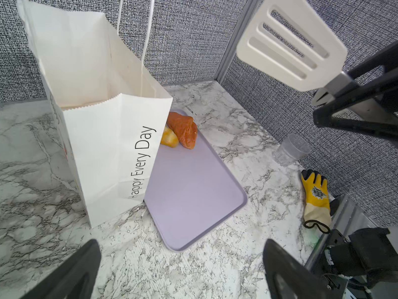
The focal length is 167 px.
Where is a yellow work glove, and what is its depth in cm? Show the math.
Location: (316, 202)
Endpoints: (304, 202), (329, 201)
Size in pixels = √((329 − 304)² + (202 − 201)²) = 25 px
Physical size ≈ 7.7 cm
Distance = focal length × physical size / size in pixels = 167 × 7.7 / 25 = 51.4 cm
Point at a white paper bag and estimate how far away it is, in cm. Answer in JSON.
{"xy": [102, 144], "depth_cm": 18.4}
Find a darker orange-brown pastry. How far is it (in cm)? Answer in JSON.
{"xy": [183, 129], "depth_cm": 50.7}
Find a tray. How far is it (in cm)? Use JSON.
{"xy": [187, 191], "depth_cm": 43.1}
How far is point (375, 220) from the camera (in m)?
0.580
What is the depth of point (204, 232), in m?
0.383
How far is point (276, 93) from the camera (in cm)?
71.5
